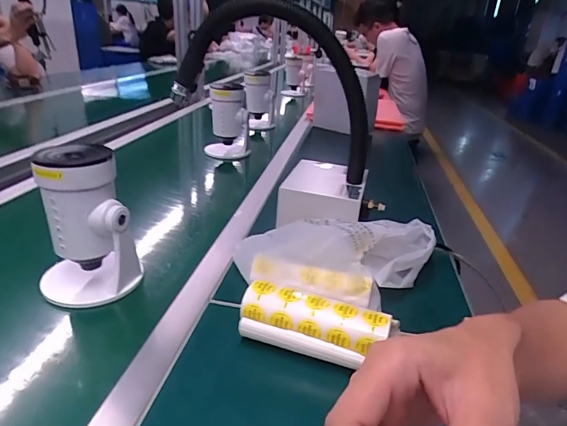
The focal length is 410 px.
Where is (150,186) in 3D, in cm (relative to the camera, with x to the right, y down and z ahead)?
(-48.8, -9.6, 151.5)

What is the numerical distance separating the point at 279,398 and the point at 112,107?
4.710 feet

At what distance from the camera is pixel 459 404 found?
0.17 metres

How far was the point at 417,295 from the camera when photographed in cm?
58.5

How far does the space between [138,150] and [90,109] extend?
0.38 m

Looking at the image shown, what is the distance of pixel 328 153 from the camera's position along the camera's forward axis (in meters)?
1.39

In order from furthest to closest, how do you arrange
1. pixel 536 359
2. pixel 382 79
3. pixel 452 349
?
pixel 382 79 → pixel 536 359 → pixel 452 349

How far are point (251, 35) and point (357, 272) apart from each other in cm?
250.6

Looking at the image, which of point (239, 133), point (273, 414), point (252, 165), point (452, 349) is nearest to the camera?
point (452, 349)

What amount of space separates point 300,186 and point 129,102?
45.45 inches

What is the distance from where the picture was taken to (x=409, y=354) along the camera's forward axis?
7.38 inches

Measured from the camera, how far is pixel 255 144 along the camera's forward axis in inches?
50.92

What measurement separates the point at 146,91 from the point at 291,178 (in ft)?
3.78

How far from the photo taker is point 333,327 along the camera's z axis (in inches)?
16.84

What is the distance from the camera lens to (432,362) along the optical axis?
0.19m

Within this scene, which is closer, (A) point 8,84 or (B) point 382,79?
(A) point 8,84

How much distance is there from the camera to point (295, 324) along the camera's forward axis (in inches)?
17.34

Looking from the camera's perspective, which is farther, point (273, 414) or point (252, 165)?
point (252, 165)

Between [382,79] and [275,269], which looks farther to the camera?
[382,79]

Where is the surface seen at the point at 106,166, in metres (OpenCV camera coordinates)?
(-0.201, -0.053, 0.470)

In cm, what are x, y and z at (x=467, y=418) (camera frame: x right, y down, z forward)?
(7.5, 8.4, 16.4)

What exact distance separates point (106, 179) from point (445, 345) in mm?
411

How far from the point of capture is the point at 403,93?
1940 mm
